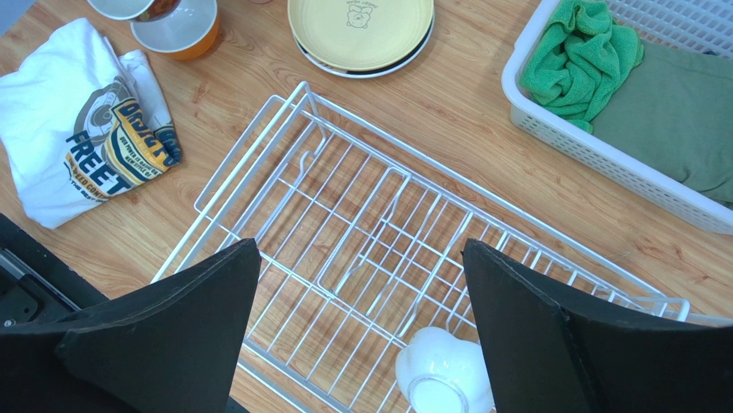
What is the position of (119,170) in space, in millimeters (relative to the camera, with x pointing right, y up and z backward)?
(-308, 44, -466)

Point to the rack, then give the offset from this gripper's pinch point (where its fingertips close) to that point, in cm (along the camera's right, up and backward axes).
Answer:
(362, 215), offset (0.1, 0.4, -31.9)

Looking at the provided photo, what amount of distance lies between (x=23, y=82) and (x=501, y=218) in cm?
67.1

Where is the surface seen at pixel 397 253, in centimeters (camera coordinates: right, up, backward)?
(4.3, -5.9, -45.4)

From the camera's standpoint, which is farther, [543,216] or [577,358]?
[543,216]

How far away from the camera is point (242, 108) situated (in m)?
0.51

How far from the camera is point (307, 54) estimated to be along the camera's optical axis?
501 mm

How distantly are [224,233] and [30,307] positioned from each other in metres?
0.25

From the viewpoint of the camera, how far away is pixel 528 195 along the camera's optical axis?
46.9 cm

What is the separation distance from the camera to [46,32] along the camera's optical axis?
557 mm

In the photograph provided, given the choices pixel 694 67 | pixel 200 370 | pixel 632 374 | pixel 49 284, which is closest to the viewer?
pixel 632 374

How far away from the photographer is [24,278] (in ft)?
1.54

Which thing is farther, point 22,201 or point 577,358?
point 22,201

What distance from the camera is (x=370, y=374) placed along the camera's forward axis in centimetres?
42.7

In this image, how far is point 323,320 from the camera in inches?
17.53

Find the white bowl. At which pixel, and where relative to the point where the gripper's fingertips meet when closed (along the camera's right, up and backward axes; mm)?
(443, 379), offset (72, -134, -171)

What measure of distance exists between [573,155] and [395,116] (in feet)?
0.75

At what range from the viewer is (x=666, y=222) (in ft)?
1.49

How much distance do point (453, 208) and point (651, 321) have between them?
15.95 inches
